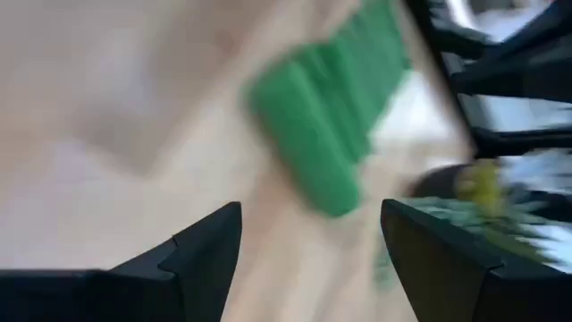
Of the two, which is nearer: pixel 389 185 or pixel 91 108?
pixel 91 108

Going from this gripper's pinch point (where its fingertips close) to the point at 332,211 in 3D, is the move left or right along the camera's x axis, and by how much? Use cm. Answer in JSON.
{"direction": "right", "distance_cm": 2.3}

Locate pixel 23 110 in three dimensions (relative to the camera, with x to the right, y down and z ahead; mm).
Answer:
(-111, -22, 120)

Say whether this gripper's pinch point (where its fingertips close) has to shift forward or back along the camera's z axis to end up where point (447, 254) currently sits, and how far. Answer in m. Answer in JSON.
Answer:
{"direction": "back", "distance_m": 0.040}

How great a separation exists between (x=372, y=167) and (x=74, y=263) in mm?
243

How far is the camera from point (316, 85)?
0.235m

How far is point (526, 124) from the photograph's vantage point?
1.467ft

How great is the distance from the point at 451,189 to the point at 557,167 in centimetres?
25.3

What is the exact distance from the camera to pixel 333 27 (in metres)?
0.255

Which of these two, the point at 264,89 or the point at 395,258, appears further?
the point at 264,89

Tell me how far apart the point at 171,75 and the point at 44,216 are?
9.0 cm

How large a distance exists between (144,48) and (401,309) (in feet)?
1.120

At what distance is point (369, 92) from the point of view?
11.27 inches

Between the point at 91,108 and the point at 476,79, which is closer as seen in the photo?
the point at 91,108

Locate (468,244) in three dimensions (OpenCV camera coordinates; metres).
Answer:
(0.043, 0.019, 0.069)

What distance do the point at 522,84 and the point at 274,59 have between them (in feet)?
0.505

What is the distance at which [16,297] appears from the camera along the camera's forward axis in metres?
0.034

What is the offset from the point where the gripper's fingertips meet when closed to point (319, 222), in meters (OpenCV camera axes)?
(0.015, 0.028, 0.126)

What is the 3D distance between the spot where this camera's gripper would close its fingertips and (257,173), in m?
0.094

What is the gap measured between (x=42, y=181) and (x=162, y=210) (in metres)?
0.053

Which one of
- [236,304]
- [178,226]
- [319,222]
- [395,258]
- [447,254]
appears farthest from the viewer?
[319,222]

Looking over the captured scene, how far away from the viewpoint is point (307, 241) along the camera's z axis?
0.226 m

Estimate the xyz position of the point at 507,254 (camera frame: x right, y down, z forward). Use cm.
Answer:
(4.9, 2.0, 6.5)

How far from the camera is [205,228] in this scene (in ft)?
0.258

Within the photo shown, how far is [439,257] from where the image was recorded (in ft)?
0.238

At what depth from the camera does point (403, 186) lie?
0.326 metres

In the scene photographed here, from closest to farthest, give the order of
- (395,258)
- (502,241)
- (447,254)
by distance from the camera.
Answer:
(447,254) < (395,258) < (502,241)
